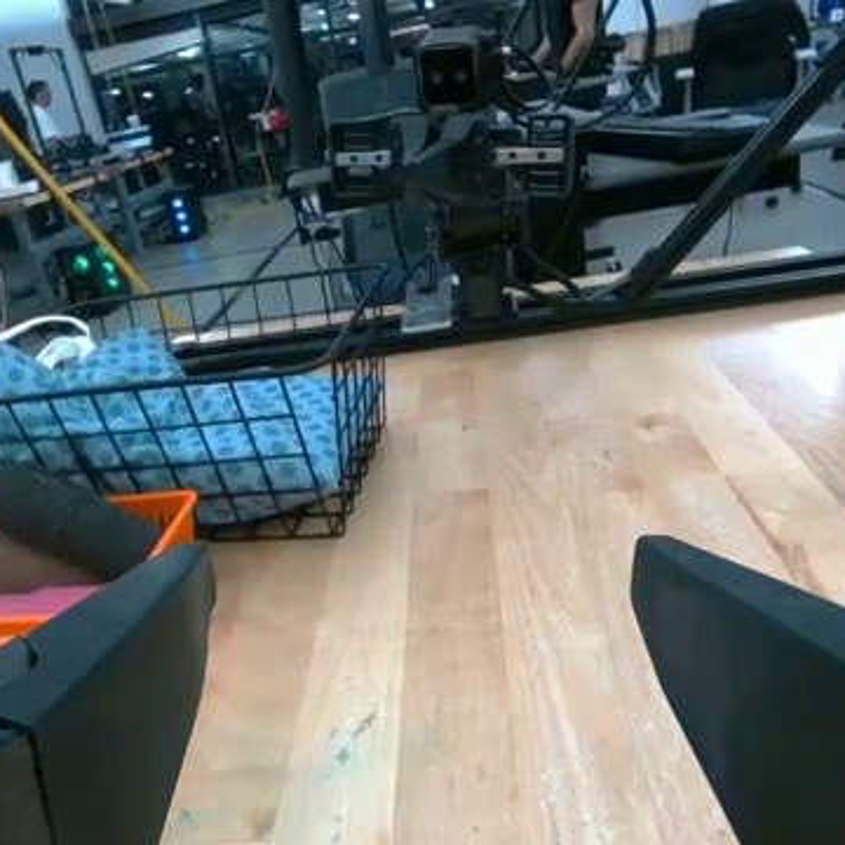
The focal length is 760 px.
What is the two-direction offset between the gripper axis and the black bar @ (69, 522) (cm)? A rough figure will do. 16 cm to the left, 13 cm down
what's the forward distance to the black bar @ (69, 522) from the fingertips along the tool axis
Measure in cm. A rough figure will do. 27 cm
